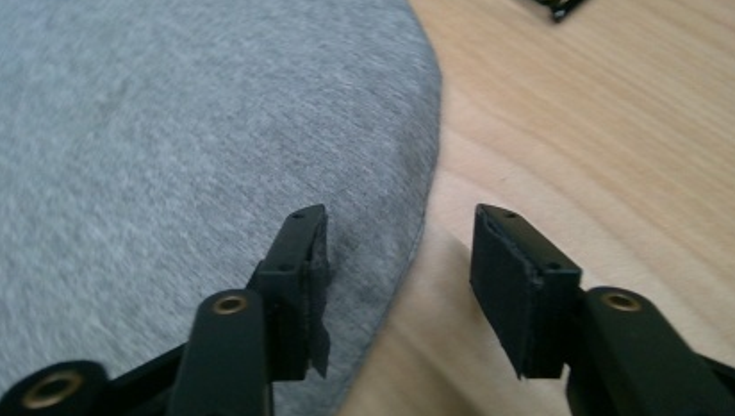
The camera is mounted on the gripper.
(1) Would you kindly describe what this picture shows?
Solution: A two-fingered gripper is held open over the edge of a piece of cloth lying on a wooden surface, with part of a small dark object visible at the top.
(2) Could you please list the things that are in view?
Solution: In view are a piece of fabric, a wooden surface, two gripper fingers and part of a small dark object at the top edge.
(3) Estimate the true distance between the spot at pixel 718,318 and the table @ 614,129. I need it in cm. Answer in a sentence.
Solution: The spot at pixel 718,318 and the table @ 614,129 are 6 centimetres apart.
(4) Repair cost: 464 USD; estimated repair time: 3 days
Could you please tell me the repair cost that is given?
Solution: 464 USD
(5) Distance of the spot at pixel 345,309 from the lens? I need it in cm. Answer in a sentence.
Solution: From where the picture was taken, the spot at pixel 345,309 is about 10 centimetres away.
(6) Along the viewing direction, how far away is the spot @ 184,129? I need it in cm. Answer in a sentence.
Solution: From where the picture was taken, the spot @ 184,129 is about 13 centimetres away.
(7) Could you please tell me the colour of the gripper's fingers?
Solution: The gripper's fingers are black.
